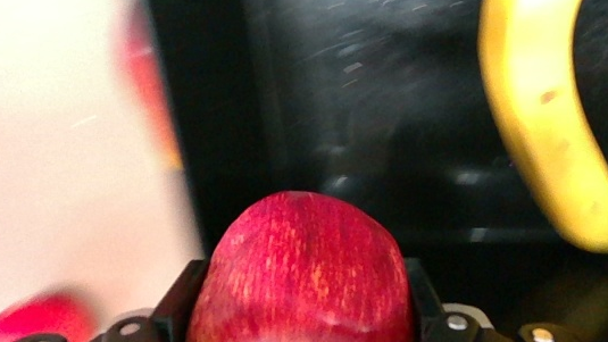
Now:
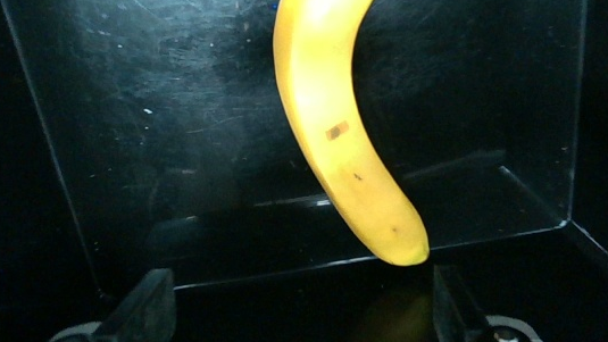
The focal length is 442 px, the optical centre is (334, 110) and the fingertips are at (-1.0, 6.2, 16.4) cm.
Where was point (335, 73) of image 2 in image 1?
[555, 37]
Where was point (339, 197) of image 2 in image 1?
[541, 162]
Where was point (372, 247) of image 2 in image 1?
[562, 218]
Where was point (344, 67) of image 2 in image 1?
[565, 31]
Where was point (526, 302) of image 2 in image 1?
out of view
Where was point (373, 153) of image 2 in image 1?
[584, 125]
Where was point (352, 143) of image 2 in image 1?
[563, 111]
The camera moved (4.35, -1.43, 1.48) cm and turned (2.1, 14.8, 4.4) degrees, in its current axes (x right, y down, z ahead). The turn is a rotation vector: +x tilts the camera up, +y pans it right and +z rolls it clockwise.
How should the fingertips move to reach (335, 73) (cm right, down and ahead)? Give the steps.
Same point in image 1: (555, 37)
Lens distortion: small
With the camera's turn undone = (555, 37) rotated by (-2.1, -14.8, -4.4) degrees = (420, 48)
Disparity in x = 420 - 335 = 85 px
Pixels from centre = 420 - 334 = 86 px
Depth = (focal length * move right - pixels from centre * move ahead) / disparity = (442 * 4.35 - 86 * 1.48) / 85 = (1922.7 - 127.28) / 85 = 1795.42 / 85 = 21.1 cm
Right of the camera = (x - centre x) * depth / focal length = (335 - 334) * 21.1 / 442 = 0.0 cm
Down from the camera = (y - centre y) * depth / focal length = (73 - 110) * 21.1 / 442 = -1.8 cm
Offset = (right, down, depth) - fingertips = (0.0, -1.8, 21.1) - (-1.0, 6.2, 16.4) = (1.0, -8.0, 4.7) cm
Between the fingers? no
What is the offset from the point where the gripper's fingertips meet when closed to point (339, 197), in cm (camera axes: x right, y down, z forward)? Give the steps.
Same point in image 1: (541, 162)
Lens distortion: small
With the camera's turn undone = (541, 162) rotated by (-2.1, -14.8, -4.4) degrees = (419, 163)
Disparity in x = 419 - 339 = 80 px
Pixels from centre = 419 - 334 = 85 px
Depth = (focal length * move right - pixels from centre * move ahead) / disparity = (442 * 4.35 - 85 * 1.48) / 80 = (1922.7 - 125.8) / 80 = 1796.9 / 80 = 22.5 cm
Right of the camera = (x - centre x) * depth / focal length = (339 - 334) * 22.5 / 442 = 0.3 cm
Down from the camera = (y - centre y) * depth / focal length = (197 - 110) * 22.5 / 442 = 4.4 cm
Offset = (right, down, depth) - fingertips = (0.3, 4.4, 22.5) - (-1.0, 6.2, 16.4) = (1.3, -1.8, 6.1) cm
Between the fingers? no
